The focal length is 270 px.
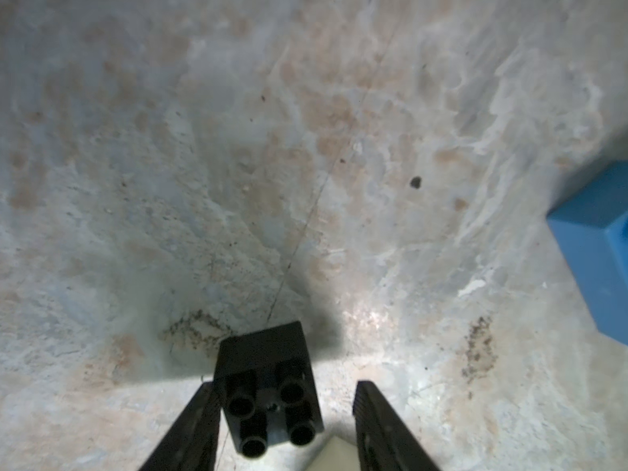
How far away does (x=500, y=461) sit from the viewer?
5.55 inches

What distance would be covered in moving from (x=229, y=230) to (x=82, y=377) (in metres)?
0.080

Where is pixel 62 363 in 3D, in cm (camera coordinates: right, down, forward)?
(-9.6, 4.5, 9.1)

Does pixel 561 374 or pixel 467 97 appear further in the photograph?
pixel 561 374

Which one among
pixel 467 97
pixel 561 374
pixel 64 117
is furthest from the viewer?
pixel 561 374

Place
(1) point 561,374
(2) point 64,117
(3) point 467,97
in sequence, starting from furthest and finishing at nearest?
(1) point 561,374 → (3) point 467,97 → (2) point 64,117

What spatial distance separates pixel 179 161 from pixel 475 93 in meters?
0.103

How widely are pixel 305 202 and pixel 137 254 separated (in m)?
0.062

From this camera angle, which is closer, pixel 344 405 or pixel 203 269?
pixel 203 269

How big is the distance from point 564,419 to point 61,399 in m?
0.223

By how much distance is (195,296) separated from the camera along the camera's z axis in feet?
0.315

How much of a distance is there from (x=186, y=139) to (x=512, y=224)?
12.4cm

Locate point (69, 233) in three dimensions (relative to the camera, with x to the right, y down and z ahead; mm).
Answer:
(-83, -1, 83)

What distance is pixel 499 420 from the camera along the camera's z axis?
0.134 meters

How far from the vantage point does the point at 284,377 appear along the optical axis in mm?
86

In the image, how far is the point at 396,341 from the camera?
0.116 metres

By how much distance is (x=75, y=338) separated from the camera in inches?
3.56

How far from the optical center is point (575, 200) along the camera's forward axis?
0.113 metres

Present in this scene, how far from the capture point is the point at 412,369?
0.121 metres

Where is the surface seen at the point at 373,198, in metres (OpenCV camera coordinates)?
(0.021, -0.012, 0.101)

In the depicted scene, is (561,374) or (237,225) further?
(561,374)

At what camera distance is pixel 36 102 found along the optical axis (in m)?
0.073

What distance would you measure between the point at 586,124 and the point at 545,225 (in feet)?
0.116
